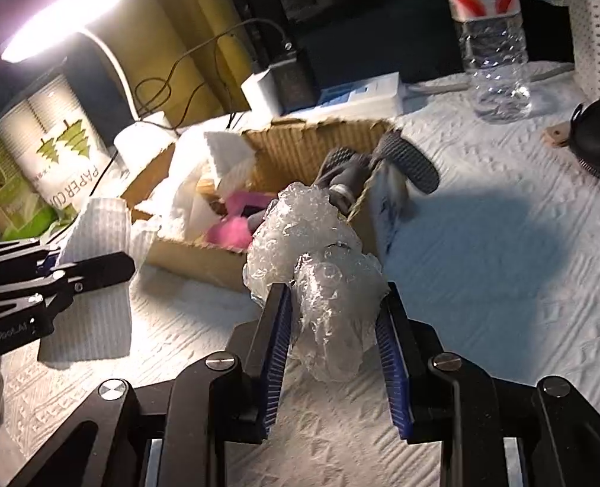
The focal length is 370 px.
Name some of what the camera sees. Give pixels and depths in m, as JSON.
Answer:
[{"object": "bubble wrap wad", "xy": [326, 284], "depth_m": 0.114}]

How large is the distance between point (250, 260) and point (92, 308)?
13.0cm

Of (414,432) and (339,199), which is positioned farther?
(339,199)

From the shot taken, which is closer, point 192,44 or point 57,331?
point 57,331

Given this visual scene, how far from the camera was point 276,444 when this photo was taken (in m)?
0.181

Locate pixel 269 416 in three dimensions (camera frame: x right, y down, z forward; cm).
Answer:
(-0.8, 4.1, 7.9)

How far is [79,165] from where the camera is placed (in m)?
0.484

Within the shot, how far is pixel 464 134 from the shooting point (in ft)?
1.002

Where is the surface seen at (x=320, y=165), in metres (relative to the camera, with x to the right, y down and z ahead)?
(0.016, -0.064, 0.296)

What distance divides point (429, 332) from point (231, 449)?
0.154m

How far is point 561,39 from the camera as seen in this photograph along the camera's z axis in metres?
0.607

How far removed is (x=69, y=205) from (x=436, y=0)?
82.6cm

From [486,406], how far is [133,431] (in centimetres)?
7.6

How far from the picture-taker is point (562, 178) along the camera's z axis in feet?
0.716

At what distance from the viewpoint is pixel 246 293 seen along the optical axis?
26.8 centimetres

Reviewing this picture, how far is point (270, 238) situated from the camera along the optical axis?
0.134 m

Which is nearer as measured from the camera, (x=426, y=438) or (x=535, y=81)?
(x=426, y=438)

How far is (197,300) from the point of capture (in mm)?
289
